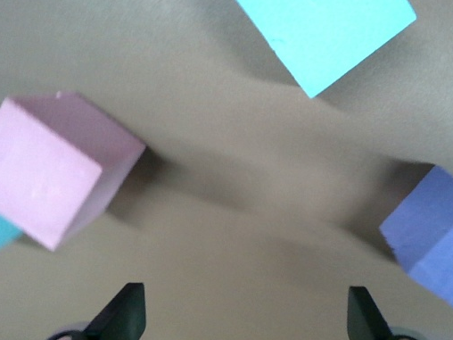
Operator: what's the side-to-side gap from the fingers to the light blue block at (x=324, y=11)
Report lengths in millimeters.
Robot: Right: 35 mm.
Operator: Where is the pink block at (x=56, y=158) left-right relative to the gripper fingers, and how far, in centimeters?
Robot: Left: 10.3 cm.
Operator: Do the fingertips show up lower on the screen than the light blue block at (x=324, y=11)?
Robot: Yes.
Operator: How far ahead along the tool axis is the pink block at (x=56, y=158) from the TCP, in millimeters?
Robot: 24 mm.
